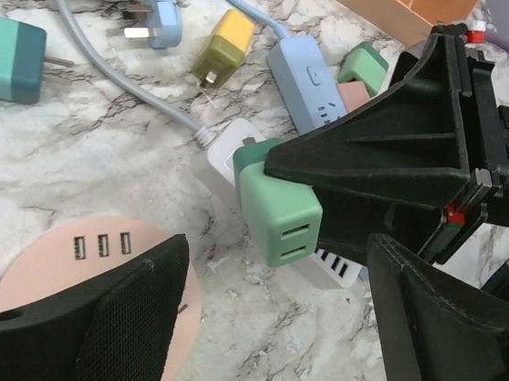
Between the claim that the pink round socket hub is further left than the teal charger cube near column 280, row 206 and the claim that the teal charger cube near column 280, row 206 is further left than the pink round socket hub, which is correct, the second claim or the first claim?
the first claim

If you edit the photo so the blue power strip and the pink round socket hub trade places, would the blue power strip then be on the right or left of the pink round socket hub?
left

Imagine walking toward the camera from a point far beyond both objects along its line of sight. Which would you reach second, the blue power strip or the teal charger cube near column 280, row 206?
the teal charger cube

